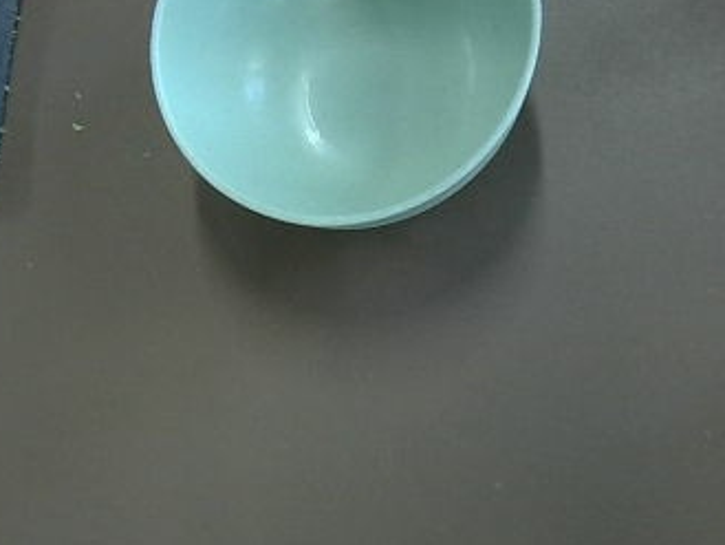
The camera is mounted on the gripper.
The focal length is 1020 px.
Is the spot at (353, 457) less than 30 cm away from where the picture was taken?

No.

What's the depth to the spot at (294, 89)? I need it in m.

Approx. 0.397 m.

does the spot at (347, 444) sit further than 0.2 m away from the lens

Yes.

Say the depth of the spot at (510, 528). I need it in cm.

Approx. 35.7 cm.

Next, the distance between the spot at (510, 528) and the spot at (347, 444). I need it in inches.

Approx. 2.7 in.

